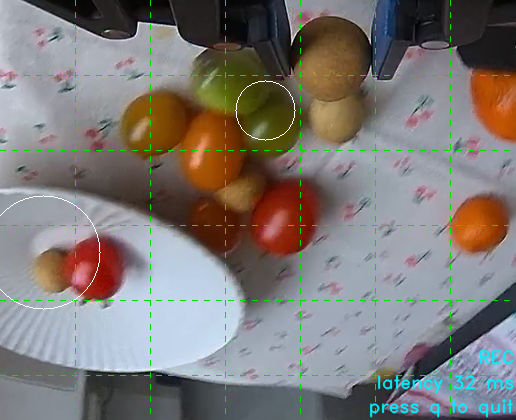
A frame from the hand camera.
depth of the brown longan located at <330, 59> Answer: The brown longan located at <330, 59> appears at a camera distance of 0.13 m.
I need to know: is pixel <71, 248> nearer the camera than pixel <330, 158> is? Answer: Nope.
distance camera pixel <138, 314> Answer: In this image, the depth of pixel <138, 314> is roughly 0.36 m.
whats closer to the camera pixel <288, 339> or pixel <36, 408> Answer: In this photo, of pixel <288, 339> and pixel <36, 408>, the one closer to the camera is pixel <288, 339>.
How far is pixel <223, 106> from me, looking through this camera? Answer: The camera sees pixel <223, 106> at a depth of 0.21 m.
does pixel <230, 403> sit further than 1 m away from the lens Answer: Nope.
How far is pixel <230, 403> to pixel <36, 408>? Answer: The actual distance between pixel <230, 403> and pixel <36, 408> is close to 0.72 m.
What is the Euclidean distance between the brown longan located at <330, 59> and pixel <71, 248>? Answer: The vector from the brown longan located at <330, 59> to pixel <71, 248> has a length of 0.24 m.
